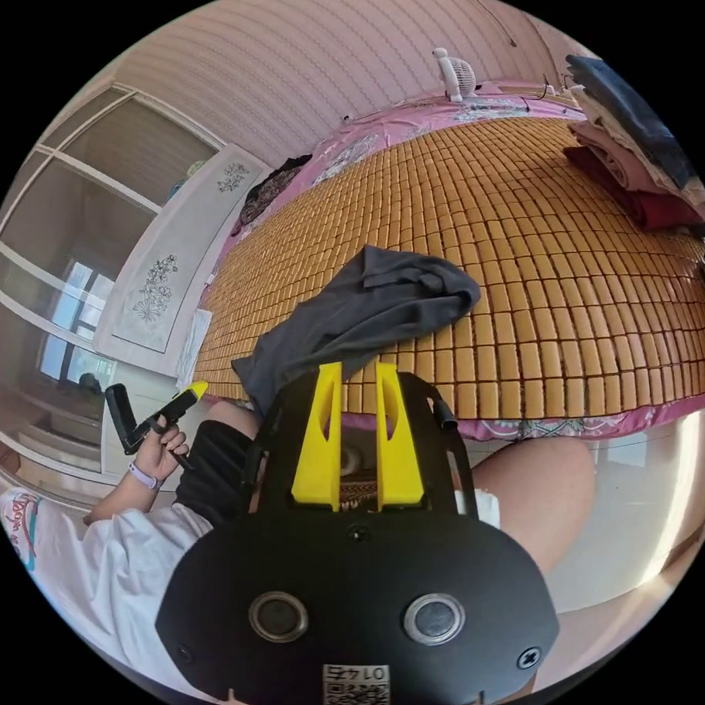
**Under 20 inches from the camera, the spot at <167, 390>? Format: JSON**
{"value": false}

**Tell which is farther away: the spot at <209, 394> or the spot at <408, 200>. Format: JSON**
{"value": "spot at <209, 394>"}

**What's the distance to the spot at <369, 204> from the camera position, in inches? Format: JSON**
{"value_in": 18.0}

